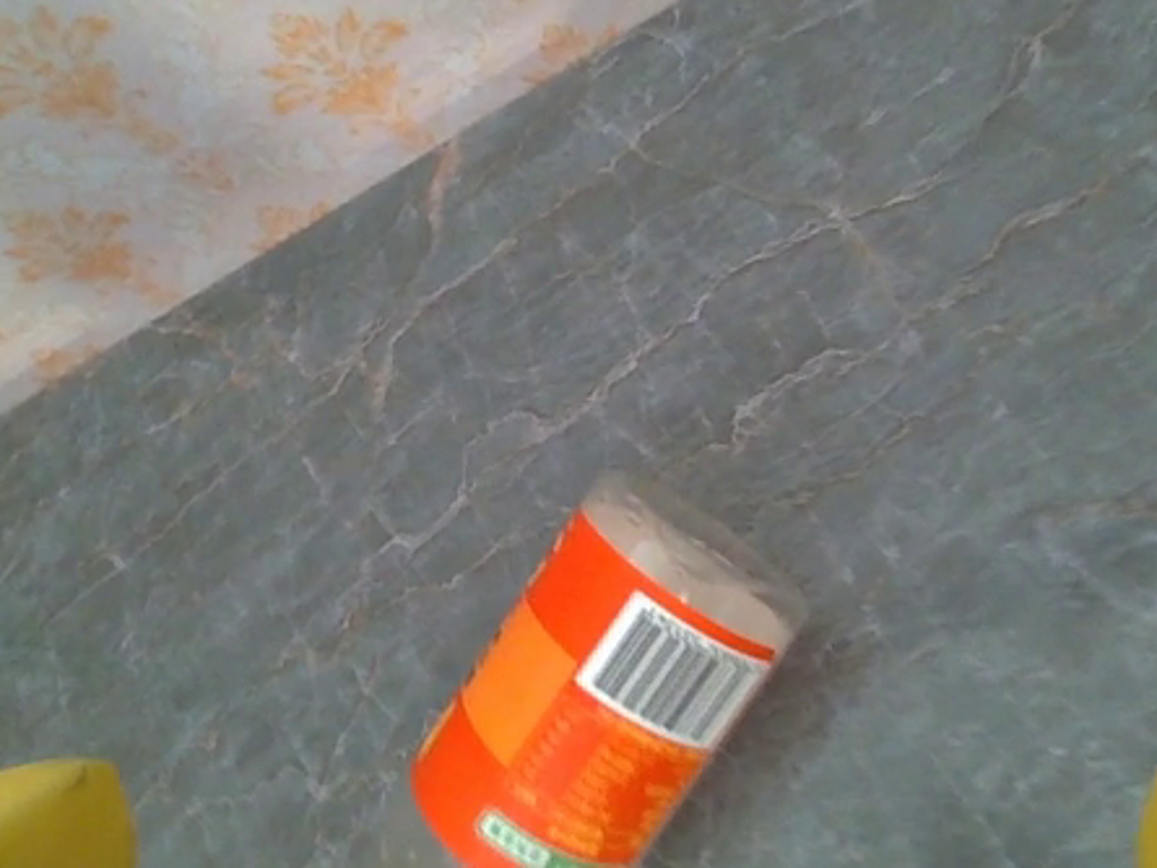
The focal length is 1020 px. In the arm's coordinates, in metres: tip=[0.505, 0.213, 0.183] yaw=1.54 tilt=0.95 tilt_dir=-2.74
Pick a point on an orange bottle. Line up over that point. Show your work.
Orange bottle: pixel (599, 752)
Going straight down, the gripper lands at: (997, 814)
Error right in the picture ≈ -0.067 m
Error up in the picture ≈ 0.012 m
Picture right, in the arm's axes = (cos(yaw), sin(yaw)) = (cos(1.54), sin(1.54)) = (0.031, 1.000)
Picture up, in the arm's axes = (-sin(yaw), cos(yaw)) = (-1.000, 0.031)
Move = error right × picture right + error up × picture up = -0.067 × (0.031, 1.000) + 0.012 × (-1.000, 0.031) = (-0.014, -0.067) m
Target = tip + move = (0.505, 0.213) + (-0.014, -0.067) = (0.491, 0.146) m
Distance to move = √((-0.014)² + (-0.067)²) = 0.068 m
Lined up before the move (within 0.02 m)? 0.068 ≥ 0.02, so no
